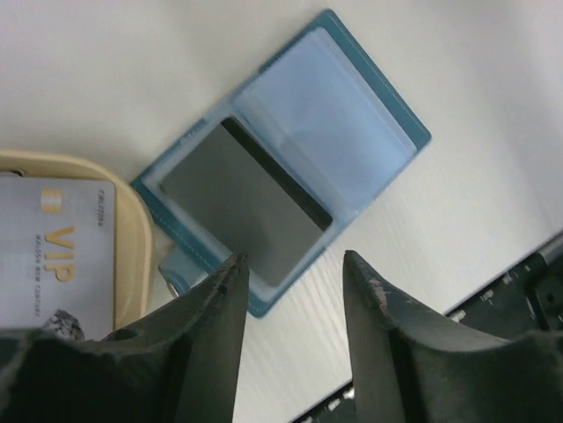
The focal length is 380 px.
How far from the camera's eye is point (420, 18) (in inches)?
9.66

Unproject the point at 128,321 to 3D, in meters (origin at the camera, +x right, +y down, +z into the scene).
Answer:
(-0.077, 0.055, 0.194)

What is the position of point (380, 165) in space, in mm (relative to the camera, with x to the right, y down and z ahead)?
(60, -28, 226)

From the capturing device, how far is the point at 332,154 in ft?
0.722

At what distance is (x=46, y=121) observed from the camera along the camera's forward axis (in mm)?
195

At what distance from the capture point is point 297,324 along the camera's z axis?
227mm

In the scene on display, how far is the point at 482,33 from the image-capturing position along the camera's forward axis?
25.7 cm

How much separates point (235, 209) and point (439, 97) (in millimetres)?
156

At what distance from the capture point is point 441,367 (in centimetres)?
4.3

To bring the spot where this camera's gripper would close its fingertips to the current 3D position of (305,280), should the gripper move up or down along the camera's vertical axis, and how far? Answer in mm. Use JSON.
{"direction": "down", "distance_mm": 22}

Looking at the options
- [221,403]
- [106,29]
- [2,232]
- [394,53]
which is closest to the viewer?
[221,403]

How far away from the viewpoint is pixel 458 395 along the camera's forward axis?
0.045 meters

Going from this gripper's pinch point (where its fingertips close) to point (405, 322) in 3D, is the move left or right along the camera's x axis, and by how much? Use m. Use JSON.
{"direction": "right", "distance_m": 0.021}

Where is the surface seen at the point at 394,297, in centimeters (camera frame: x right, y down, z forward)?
(2.9, 2.2, 9.5)

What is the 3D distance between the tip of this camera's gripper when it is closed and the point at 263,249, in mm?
67

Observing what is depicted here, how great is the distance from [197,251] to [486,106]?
0.218 meters

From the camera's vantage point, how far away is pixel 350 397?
0.768 feet

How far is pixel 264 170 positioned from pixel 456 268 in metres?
0.148

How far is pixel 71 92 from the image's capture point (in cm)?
19.8

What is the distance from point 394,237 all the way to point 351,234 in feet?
0.099

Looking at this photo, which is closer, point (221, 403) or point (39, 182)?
point (221, 403)

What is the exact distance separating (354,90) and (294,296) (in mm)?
126

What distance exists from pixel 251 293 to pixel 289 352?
1.79 inches

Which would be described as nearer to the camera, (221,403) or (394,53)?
(221,403)

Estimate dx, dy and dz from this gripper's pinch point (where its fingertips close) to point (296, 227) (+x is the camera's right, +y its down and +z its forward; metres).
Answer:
(0.004, -0.010, 0.070)

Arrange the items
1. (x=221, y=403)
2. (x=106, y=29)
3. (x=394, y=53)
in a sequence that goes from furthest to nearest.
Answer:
(x=394, y=53), (x=106, y=29), (x=221, y=403)
